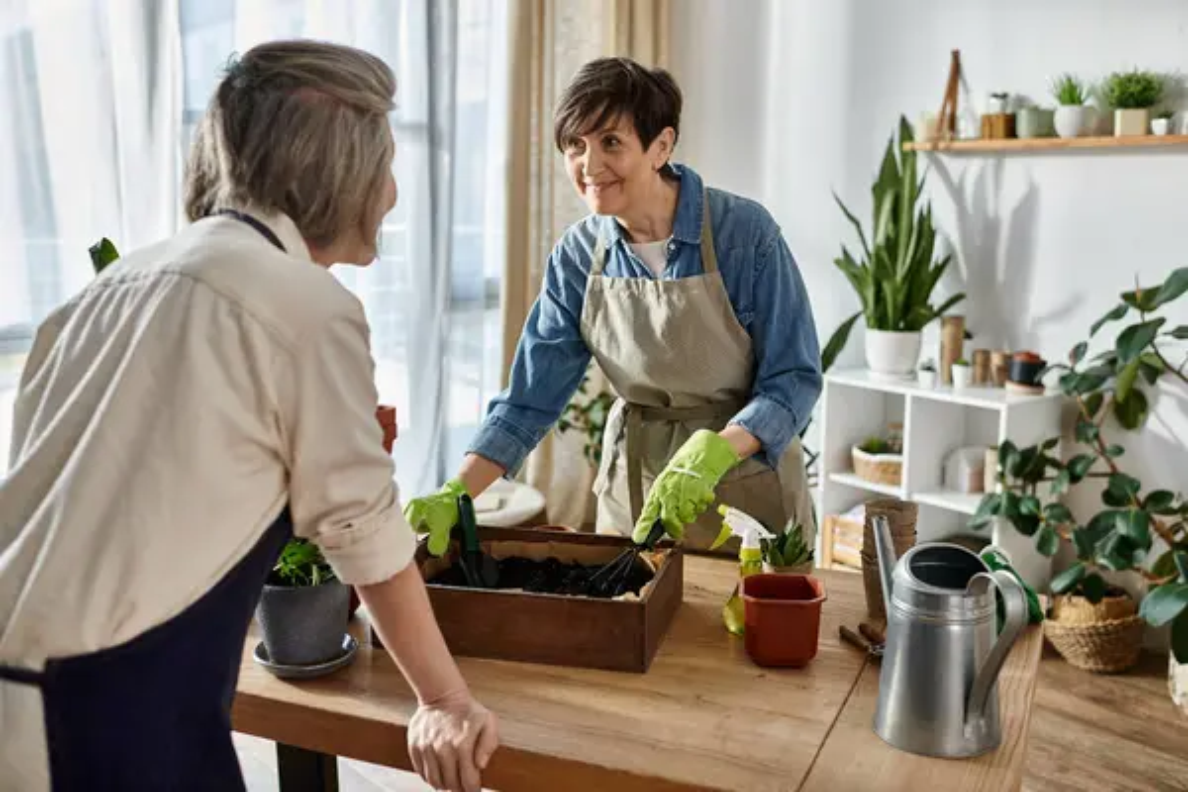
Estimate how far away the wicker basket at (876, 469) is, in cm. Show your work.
Opposite edges: (851, 462), (902, 472)
Physical size ≈ 18.1 cm
Size in pixels = √((902 − 851)² + (472 − 462)²) = 52 px
Focal length ≈ 1190 px
Distance = focal length × physical size / size in pixels = 1190 × 18.1 / 52 = 414.2 cm
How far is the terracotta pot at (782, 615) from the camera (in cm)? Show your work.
Opposite edges: (782, 573), (782, 668)
Physical size ≈ 13.1 cm
Size in pixels = 668 − 573 = 95 px
Distance = focal length × physical size / size in pixels = 1190 × 13.1 / 95 = 164.1 cm
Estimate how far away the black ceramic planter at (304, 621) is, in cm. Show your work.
Opposite edges: (257, 620), (349, 620)
Physical size ≈ 12.5 cm
Size in pixels = 349 − 257 = 92 px
Distance = focal length × physical size / size in pixels = 1190 × 12.5 / 92 = 161.7 cm
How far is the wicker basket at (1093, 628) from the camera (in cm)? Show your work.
Opposite edges: (1044, 633), (1145, 633)
Physical size ≈ 31.3 cm
Size in pixels = 1145 − 1044 = 101 px
Distance = focal length × physical size / size in pixels = 1190 × 31.3 / 101 = 368.8 cm
